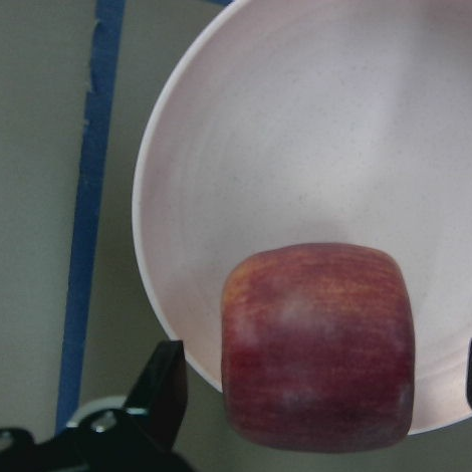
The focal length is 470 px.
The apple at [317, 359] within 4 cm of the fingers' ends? Yep
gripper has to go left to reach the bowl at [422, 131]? Nope
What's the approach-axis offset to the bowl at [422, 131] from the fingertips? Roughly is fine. 5 cm
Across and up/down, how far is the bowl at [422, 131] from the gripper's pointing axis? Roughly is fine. 4 cm to the right, then 7 cm up
